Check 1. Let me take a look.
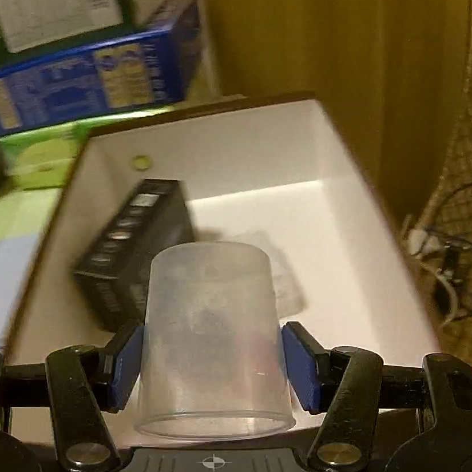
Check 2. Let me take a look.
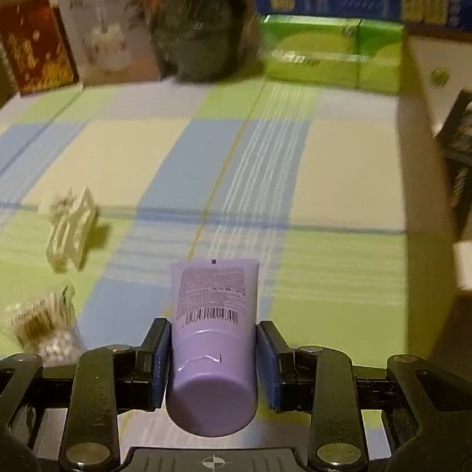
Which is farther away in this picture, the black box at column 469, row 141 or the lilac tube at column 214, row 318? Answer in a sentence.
In terms of distance to the camera, between the black box at column 469, row 141 and the lilac tube at column 214, row 318 the larger belongs to the black box.
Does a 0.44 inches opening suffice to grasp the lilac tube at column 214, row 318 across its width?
no
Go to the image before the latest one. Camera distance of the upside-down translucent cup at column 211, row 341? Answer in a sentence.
Relative to the camera, the upside-down translucent cup at column 211, row 341 sits at a depth of 4.9 inches.
